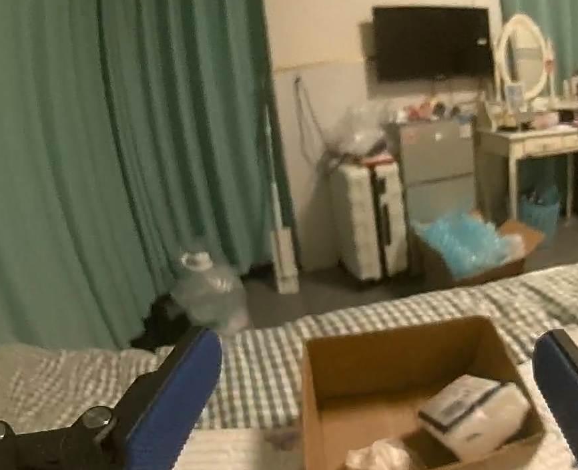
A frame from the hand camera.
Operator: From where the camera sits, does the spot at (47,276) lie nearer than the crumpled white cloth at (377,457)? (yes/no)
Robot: no
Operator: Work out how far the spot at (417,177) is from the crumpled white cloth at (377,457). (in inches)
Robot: 64.3 inches
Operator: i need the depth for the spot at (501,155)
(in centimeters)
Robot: 193.2 centimeters
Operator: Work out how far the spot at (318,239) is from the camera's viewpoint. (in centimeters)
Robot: 227.2 centimeters
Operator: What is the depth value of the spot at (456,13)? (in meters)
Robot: 1.866 meters
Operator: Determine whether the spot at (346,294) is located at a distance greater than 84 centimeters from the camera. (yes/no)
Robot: yes
